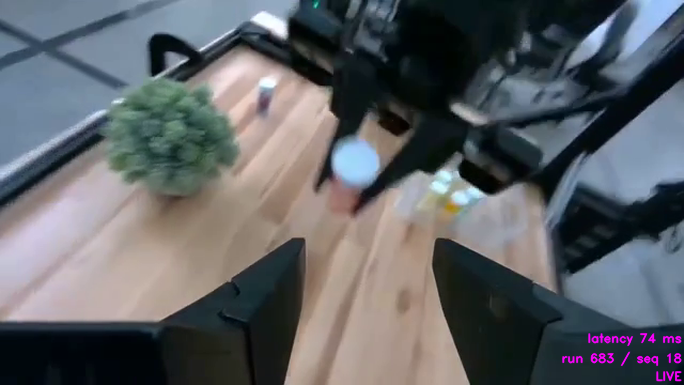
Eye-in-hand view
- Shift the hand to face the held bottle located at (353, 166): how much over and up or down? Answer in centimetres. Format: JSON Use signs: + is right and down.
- {"right_cm": -0.6, "down_cm": -0.5}
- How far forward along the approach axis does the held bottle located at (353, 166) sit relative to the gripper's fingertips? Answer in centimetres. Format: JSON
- {"estimate_cm": 8.8}
